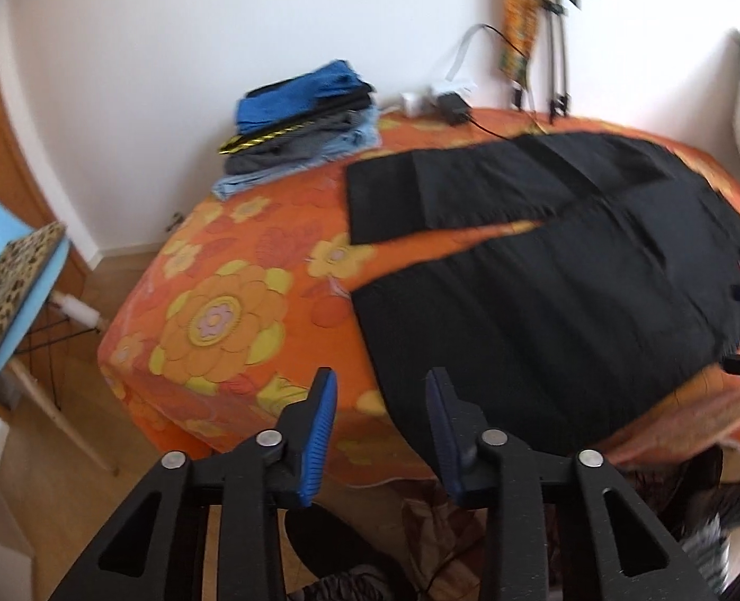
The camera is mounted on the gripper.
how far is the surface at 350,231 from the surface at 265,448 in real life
28.4 cm
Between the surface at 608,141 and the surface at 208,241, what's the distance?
65.5 cm
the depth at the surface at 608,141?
39.4 cm
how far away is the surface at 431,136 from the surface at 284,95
26.0 cm
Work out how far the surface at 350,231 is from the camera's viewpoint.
33.4 cm
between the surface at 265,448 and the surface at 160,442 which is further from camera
the surface at 160,442
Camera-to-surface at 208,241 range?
39.7 cm
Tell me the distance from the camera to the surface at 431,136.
48.1 cm
